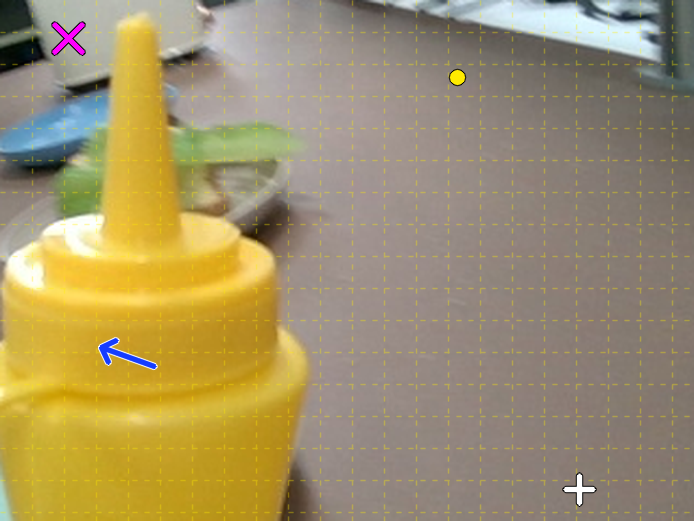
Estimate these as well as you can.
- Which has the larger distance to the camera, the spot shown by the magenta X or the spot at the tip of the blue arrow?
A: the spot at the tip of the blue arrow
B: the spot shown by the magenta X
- B
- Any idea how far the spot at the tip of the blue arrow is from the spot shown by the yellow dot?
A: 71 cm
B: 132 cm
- A
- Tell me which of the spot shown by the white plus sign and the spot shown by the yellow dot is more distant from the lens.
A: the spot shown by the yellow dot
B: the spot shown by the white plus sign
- A
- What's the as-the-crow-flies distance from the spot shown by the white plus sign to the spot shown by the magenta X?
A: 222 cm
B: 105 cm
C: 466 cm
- B
